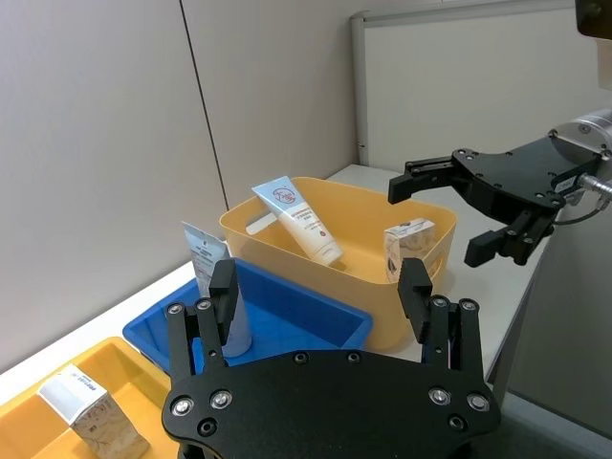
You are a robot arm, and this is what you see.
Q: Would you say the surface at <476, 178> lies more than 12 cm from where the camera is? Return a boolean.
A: True
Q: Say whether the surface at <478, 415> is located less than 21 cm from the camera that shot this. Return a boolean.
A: True
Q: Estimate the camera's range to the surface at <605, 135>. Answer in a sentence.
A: The depth is 27 cm.
